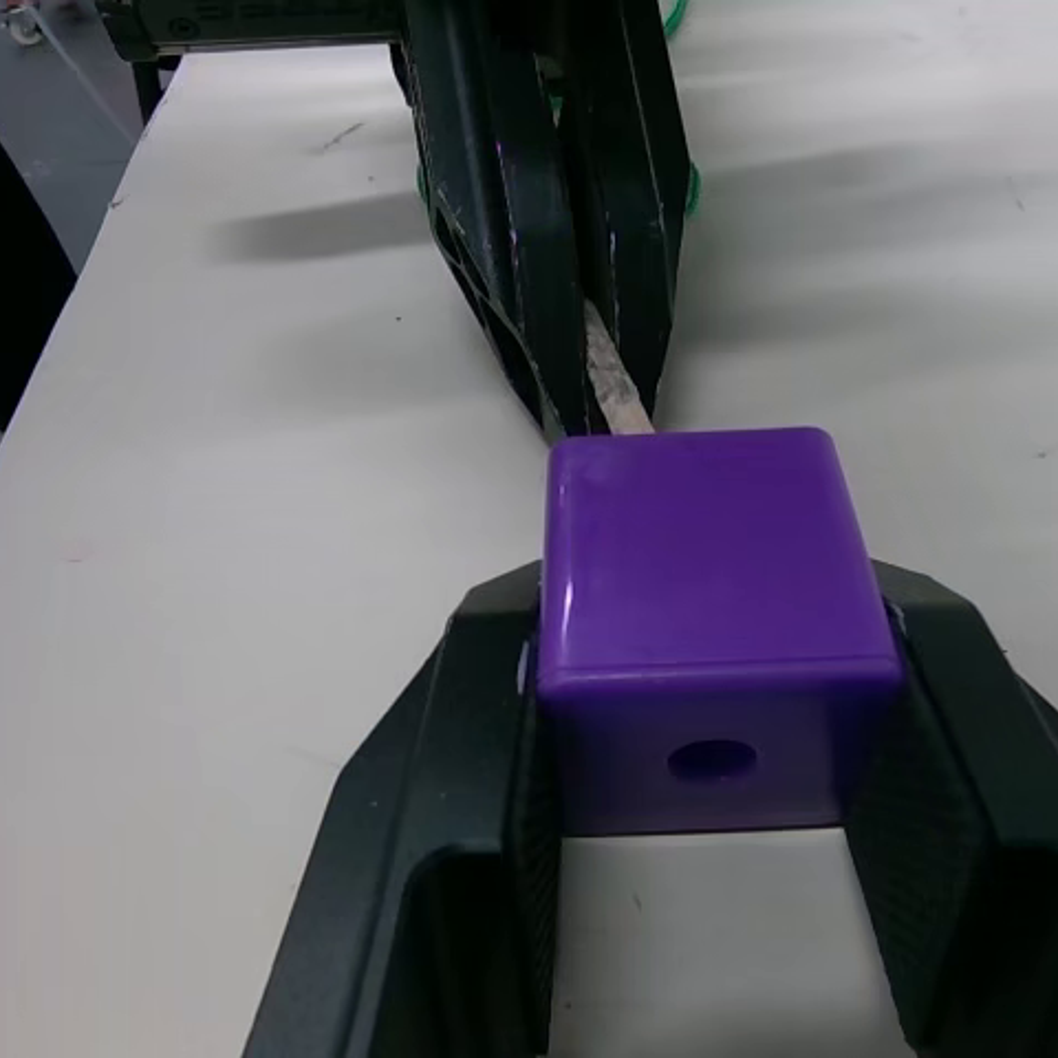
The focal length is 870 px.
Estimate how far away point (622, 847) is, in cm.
8.5
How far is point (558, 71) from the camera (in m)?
0.109
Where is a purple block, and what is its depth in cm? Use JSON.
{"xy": [721, 677], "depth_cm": 6.6}
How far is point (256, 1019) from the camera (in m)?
0.053
